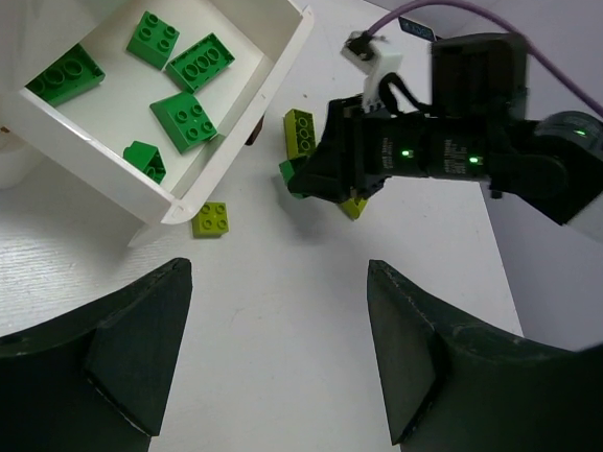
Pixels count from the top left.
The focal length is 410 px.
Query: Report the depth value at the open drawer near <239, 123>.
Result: Roughly 30.7 centimeters
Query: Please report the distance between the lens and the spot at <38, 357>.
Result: Roughly 6.1 centimeters
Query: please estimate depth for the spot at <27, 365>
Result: Roughly 5.9 centimeters
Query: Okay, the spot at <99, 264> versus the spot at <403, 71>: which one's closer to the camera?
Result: The spot at <99, 264>
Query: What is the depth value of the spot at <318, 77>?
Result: Roughly 59.5 centimeters
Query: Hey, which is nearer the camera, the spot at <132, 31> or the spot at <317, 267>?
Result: The spot at <132, 31>
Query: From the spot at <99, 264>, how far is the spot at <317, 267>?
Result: Roughly 24.5 centimeters
